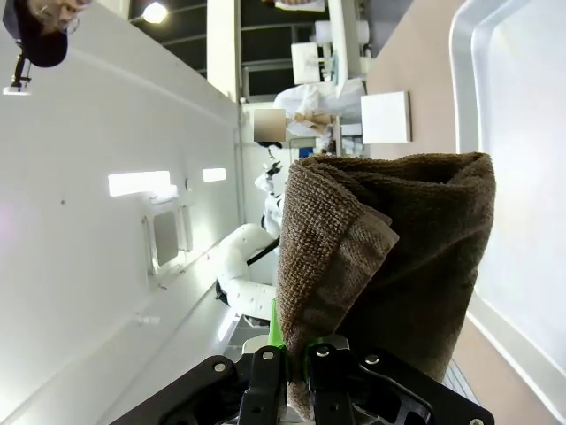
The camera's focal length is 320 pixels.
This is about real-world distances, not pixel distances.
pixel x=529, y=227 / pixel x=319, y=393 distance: 276 mm
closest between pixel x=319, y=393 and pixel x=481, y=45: pixel x=319, y=393
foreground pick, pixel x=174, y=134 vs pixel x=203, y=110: pixel x=174, y=134
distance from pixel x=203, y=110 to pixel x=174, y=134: 946 mm
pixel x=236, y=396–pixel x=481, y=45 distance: 403 mm
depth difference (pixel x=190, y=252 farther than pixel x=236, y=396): 3545 mm
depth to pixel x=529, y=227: 242 mm
